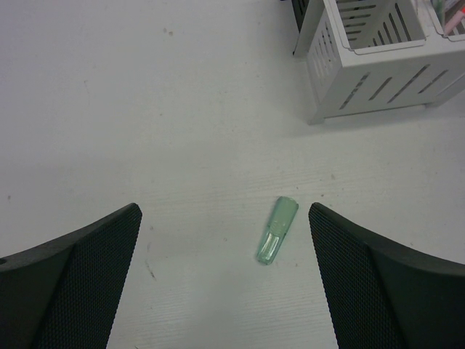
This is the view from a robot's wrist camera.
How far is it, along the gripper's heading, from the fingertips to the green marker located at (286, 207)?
~12.2 centimetres
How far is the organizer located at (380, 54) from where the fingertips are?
~22.8 centimetres
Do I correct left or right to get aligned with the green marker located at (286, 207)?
Right
